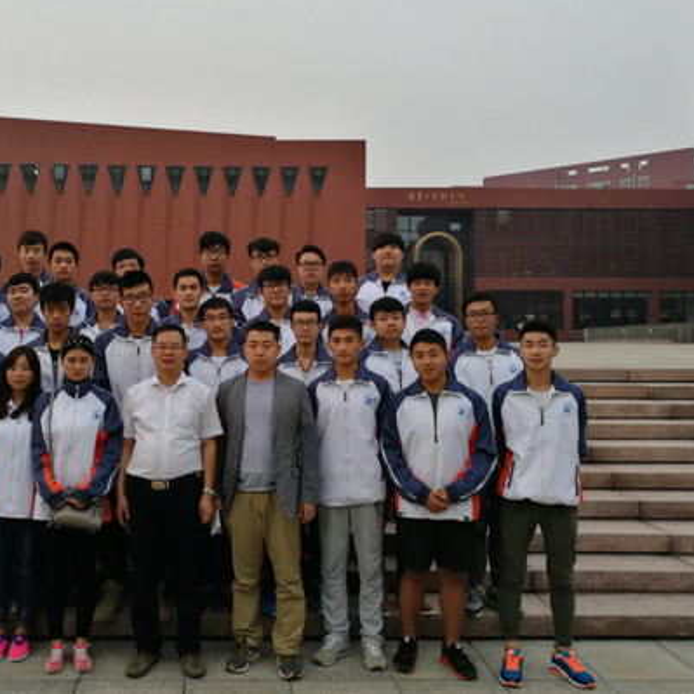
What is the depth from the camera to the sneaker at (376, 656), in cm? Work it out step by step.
Edges: (374, 642), (374, 671)
True span across the view ≈ 15.1 cm
Apparent span = 671 - 642 = 29 px
Focal length ≈ 810 px
Distance from the camera = focal length * true span / apparent span = 810 * 15.1 / 29 = 421.8 cm
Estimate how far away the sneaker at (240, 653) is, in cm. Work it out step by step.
Edges: (243, 639), (229, 673)
True span across the view ≈ 19.1 cm
Apparent span = sqrt((243 - 229)^2 + (673 - 639)^2) = 37 px
Distance from the camera = focal length * true span / apparent span = 810 * 19.1 / 37 = 418.1 cm
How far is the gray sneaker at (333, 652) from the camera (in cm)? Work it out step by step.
Edges: (315, 652), (348, 652)
True span across the view ≈ 17.2 cm
Apparent span = 348 - 315 = 33 px
Distance from the camera = focal length * true span / apparent span = 810 * 17.2 / 33 = 422.2 cm
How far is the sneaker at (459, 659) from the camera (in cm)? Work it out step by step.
Edges: (445, 644), (471, 681)
True span across the view ≈ 22.6 cm
Apparent span = sqrt((471 - 445)^2 + (681 - 644)^2) = 45 px
Distance from the camera = focal length * true span / apparent span = 810 * 22.6 / 45 = 406.8 cm
